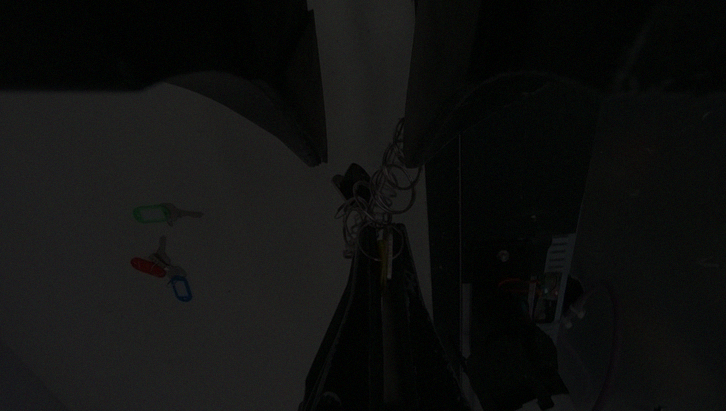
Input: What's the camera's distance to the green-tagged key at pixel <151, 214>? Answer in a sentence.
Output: The green-tagged key at pixel <151, 214> lies at roughly 17.5 inches from the camera.
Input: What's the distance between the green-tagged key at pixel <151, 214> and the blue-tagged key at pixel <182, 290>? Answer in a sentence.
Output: The straight-line distance between the green-tagged key at pixel <151, 214> and the blue-tagged key at pixel <182, 290> is 4.9 inches.
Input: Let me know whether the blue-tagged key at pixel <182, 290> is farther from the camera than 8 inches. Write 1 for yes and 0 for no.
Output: 1
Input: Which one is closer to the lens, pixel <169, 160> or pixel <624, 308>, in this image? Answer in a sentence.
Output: Of pixel <169, 160> and pixel <624, 308>, the lower depth value goes to pixel <169, 160>.
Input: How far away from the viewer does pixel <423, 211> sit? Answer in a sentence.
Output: The range from the camera to pixel <423, 211> is 16.4 inches.
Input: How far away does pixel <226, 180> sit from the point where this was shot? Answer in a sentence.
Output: Along the camera's viewing axis, pixel <226, 180> is 16.3 inches out.
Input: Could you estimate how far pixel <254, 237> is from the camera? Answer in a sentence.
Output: From where the picture was taken, pixel <254, 237> is about 17.8 inches away.
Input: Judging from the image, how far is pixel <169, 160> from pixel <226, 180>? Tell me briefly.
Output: Straight-line distance, pixel <169, 160> to pixel <226, 180>: 2.5 inches.
